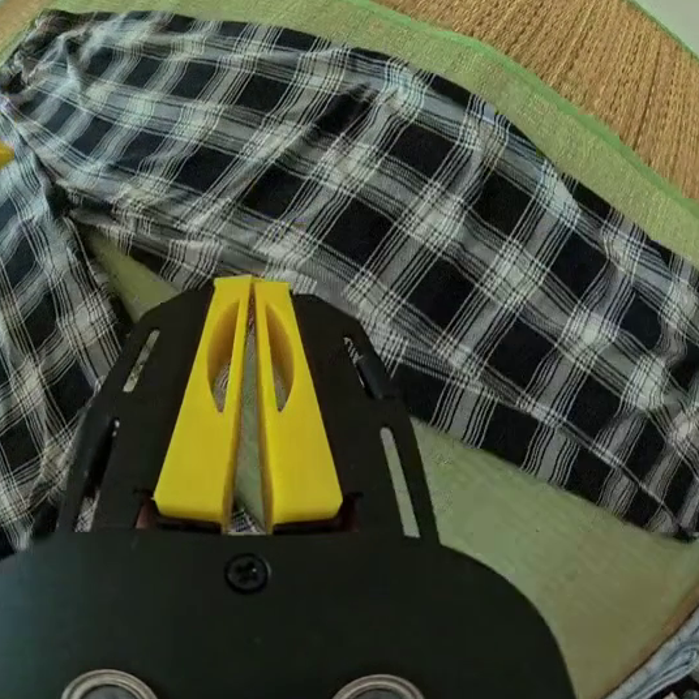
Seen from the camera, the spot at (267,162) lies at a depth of 20.8 cm.
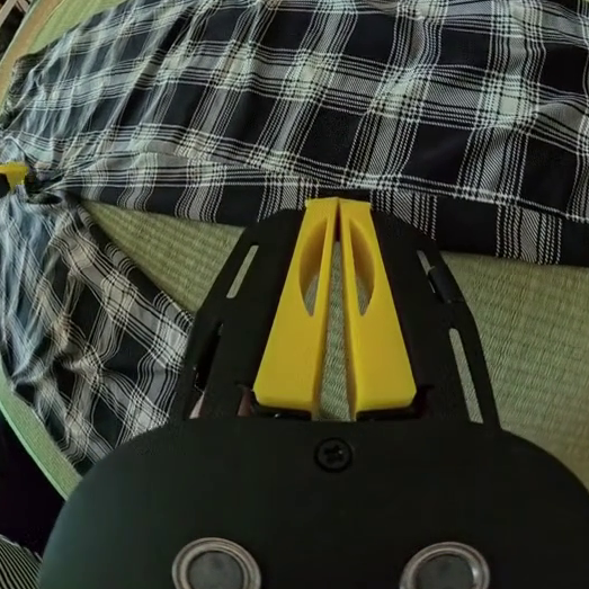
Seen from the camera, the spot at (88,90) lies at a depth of 24.0 cm.
